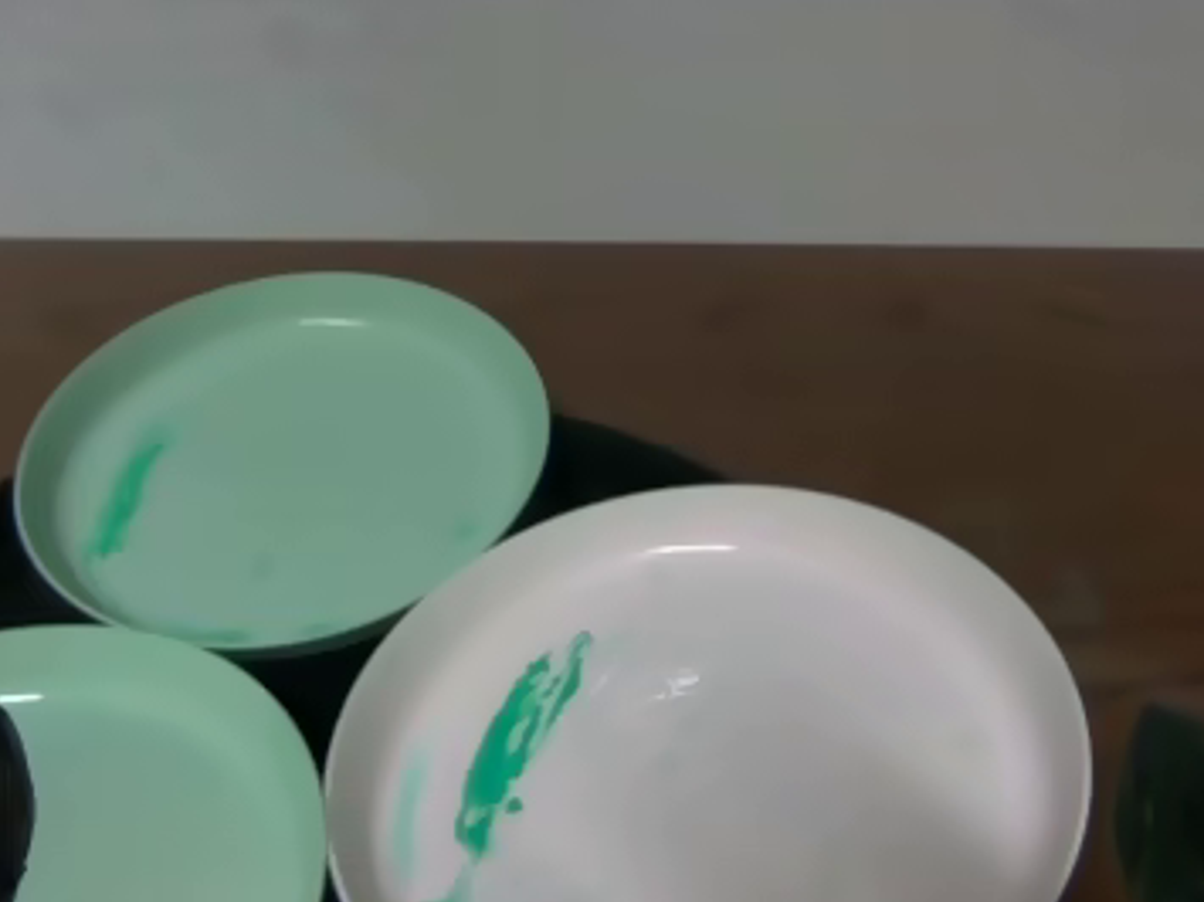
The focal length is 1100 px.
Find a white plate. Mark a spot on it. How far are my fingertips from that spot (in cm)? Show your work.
Where the fingertips would meet: at (550, 803), depth ≈ 9.5 cm
White plate: at (741, 812), depth ≈ 27.3 cm
Forward = object depth − fingertip depth = 27.3 − 9.5 = 17.8 cm
Right of the fingertips ≈ 4.7 cm
Down from the fingertips ≈ 6.8 cm
Distance = √(forward² + right² + down²) = √(17.8² + 4.7² + 6.8²) = 19.6 cm
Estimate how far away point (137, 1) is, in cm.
57.8
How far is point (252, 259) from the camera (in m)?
0.617
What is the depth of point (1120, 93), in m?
0.542
